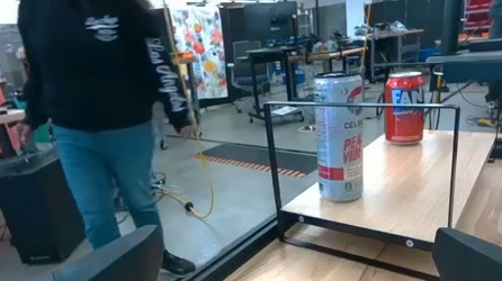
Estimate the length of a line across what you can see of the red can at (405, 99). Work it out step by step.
Real size ≈ 12.5 cm
Edges: (405, 72), (405, 143)
Size in pixels = 143 − 72 = 71 px
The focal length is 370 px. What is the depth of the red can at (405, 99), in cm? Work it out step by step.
Depth = focal length × real size ÷ size in pixels = 370 × 12.5 ÷ 71 = 65.1 cm
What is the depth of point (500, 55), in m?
0.940
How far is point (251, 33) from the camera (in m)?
4.736
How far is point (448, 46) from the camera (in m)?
1.126
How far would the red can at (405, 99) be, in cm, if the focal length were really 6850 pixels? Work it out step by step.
Depth = focal length × real size ÷ size in pixels = 6850 × 12.5 ÷ 71 = 1206.0 cm
